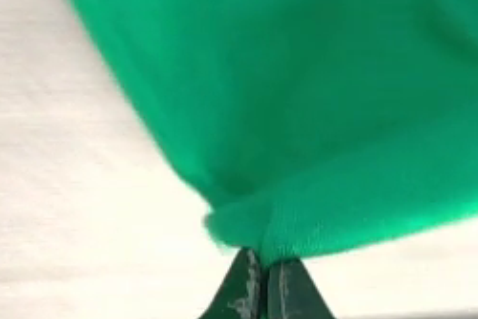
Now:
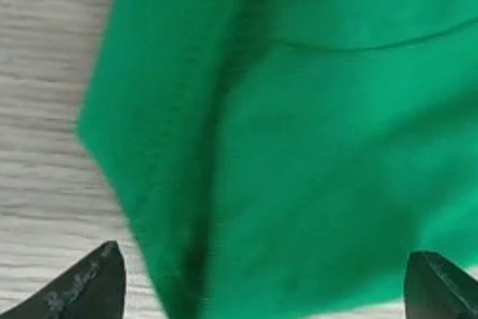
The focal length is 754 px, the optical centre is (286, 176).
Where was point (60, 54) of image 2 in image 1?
out of view
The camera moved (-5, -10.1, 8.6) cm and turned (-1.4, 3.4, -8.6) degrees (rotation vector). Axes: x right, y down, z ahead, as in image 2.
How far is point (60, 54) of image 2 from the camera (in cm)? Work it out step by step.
Same point in image 1: out of view, so can't triangulate
Depth by eye ≈ 13.8 cm
